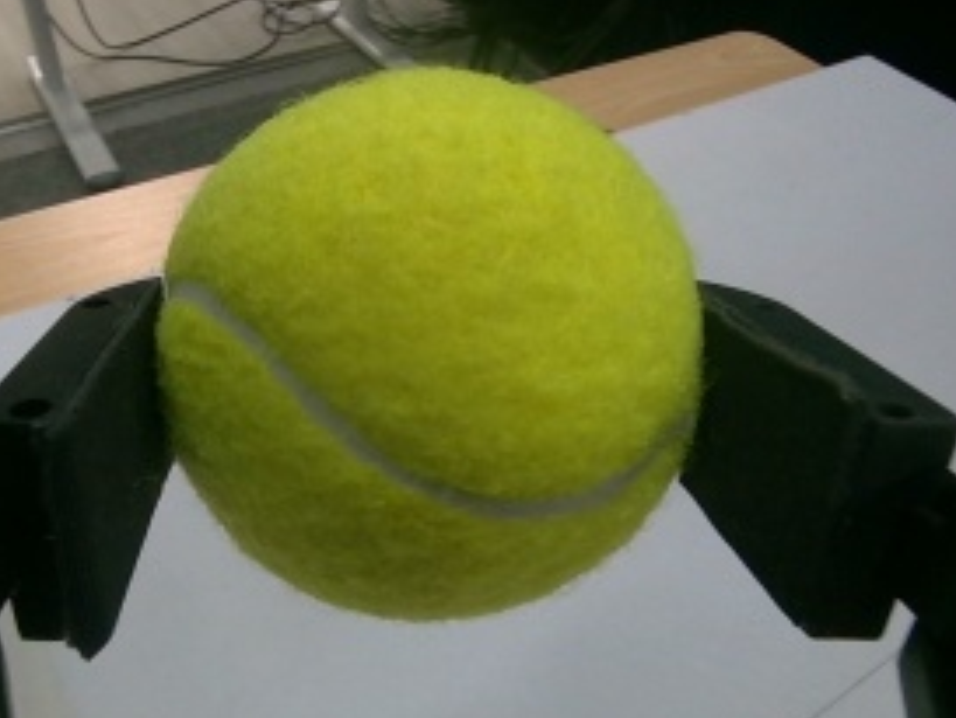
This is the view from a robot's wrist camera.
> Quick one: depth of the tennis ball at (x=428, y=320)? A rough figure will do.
8 cm
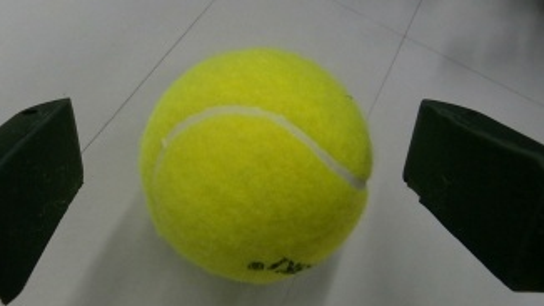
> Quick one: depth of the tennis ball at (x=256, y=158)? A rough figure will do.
8 cm
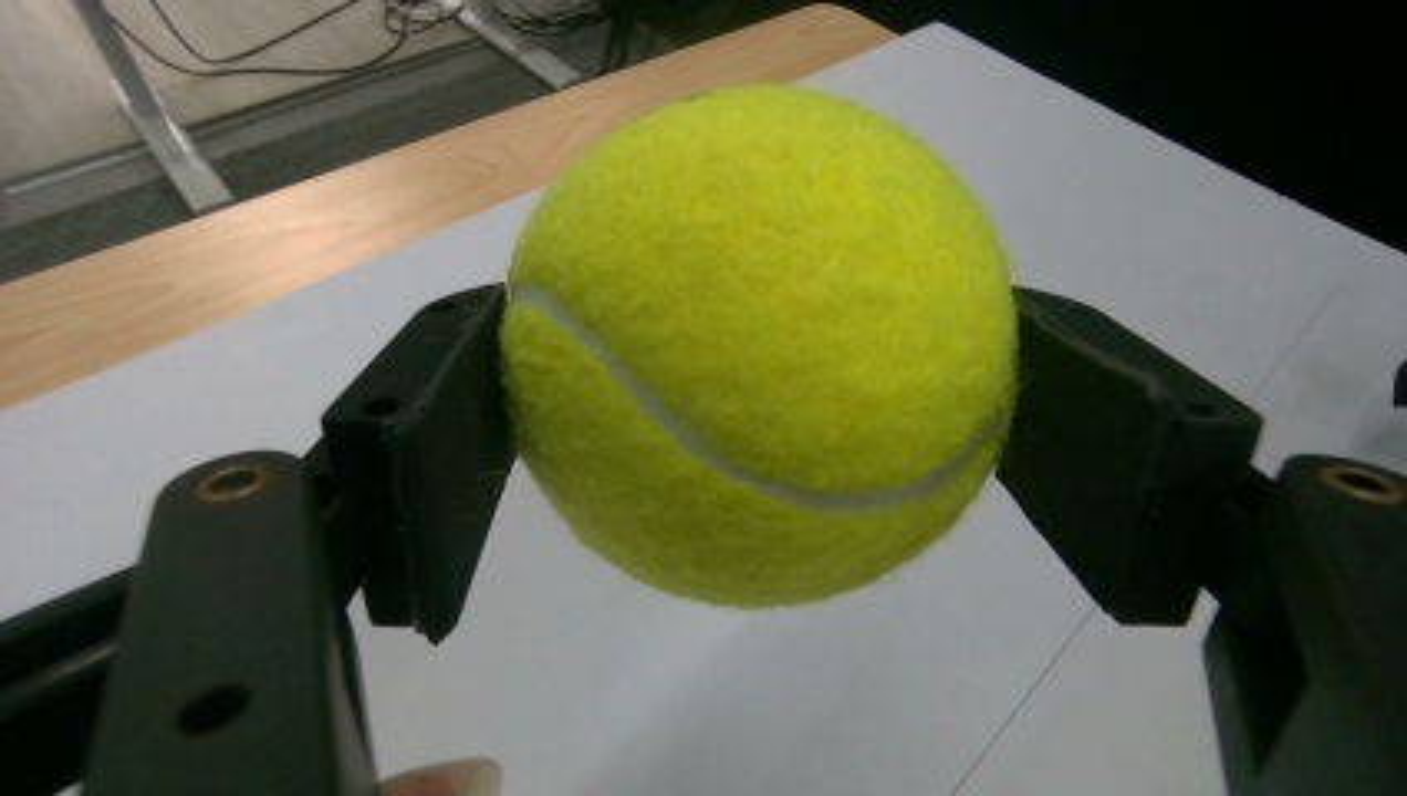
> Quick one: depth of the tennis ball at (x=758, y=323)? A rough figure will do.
8 cm
